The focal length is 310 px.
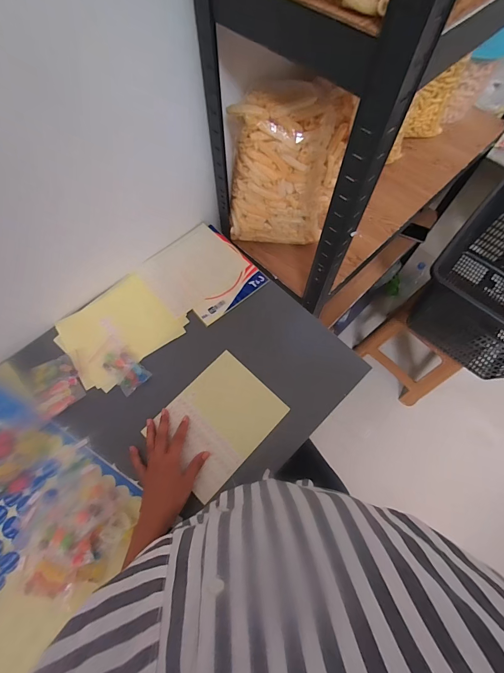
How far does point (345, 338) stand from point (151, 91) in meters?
1.193

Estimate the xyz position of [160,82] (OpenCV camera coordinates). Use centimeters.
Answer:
(-15.6, -43.1, 52.6)

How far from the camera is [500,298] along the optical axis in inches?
42.84

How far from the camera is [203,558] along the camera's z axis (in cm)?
23.6

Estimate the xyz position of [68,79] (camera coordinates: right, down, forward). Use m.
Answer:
(-0.247, -0.345, 0.415)

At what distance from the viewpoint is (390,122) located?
0.317m

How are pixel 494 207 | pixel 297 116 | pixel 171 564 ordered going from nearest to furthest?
1. pixel 171 564
2. pixel 297 116
3. pixel 494 207

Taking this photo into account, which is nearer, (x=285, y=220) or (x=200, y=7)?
(x=200, y=7)

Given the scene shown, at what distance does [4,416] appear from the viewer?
51.4 cm

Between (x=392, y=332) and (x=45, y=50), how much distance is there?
3.896 ft

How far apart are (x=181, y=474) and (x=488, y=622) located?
1.260 feet

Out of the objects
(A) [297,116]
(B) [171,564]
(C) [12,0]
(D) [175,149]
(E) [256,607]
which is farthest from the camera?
(D) [175,149]

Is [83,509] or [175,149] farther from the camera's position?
[175,149]

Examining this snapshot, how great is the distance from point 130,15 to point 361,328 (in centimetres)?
133.6

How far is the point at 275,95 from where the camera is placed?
0.491 meters

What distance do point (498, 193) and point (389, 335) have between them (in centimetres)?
55.1

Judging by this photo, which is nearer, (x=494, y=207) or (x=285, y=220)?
(x=285, y=220)

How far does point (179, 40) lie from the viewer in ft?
1.660

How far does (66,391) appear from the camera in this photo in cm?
53.4

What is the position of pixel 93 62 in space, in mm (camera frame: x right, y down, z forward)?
(-224, -386, 436)

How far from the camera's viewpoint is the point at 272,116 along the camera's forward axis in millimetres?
481

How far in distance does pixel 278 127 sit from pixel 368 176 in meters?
0.198

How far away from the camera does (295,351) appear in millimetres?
620
